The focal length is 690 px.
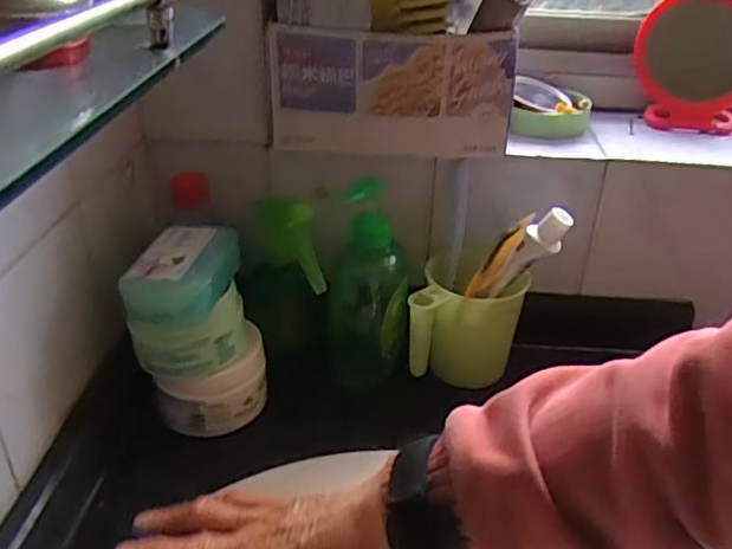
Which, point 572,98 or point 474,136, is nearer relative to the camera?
point 474,136

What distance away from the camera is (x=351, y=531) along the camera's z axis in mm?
364

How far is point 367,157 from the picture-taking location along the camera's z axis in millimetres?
588

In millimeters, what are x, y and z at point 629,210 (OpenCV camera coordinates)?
(232, -57, 605)

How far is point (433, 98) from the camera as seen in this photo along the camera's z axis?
54.9 cm

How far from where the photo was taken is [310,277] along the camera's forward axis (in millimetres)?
546

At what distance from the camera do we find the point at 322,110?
0.567 metres

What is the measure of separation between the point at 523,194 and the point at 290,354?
0.249 m

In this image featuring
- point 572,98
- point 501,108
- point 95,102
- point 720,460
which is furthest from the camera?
point 572,98

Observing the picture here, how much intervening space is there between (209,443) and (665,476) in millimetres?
366

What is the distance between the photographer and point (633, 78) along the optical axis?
2.253 feet

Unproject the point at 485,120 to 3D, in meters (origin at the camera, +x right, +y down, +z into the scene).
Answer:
(0.097, -0.126, 0.561)

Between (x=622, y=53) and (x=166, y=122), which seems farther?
(x=622, y=53)

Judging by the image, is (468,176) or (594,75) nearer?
(468,176)

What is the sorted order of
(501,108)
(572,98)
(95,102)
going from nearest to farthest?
1. (95,102)
2. (501,108)
3. (572,98)

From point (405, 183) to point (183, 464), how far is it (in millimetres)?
293

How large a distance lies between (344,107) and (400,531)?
1.129ft

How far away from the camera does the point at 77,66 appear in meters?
0.301

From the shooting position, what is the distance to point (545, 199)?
0.603m

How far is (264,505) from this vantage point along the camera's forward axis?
16.31 inches

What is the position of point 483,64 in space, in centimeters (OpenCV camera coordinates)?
(9.1, -16.3, 53.4)

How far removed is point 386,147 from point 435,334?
0.163m

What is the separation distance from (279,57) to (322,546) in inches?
14.52
